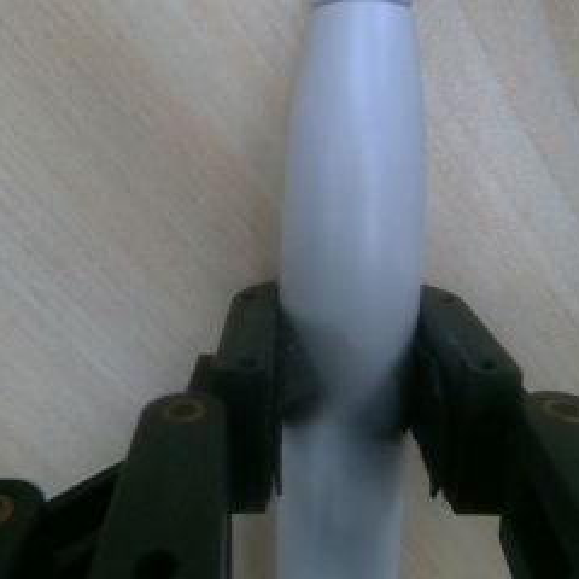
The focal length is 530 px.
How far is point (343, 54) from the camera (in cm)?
7.9
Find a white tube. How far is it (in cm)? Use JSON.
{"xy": [355, 153], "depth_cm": 7.9}
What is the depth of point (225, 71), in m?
0.10
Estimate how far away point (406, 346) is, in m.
0.09
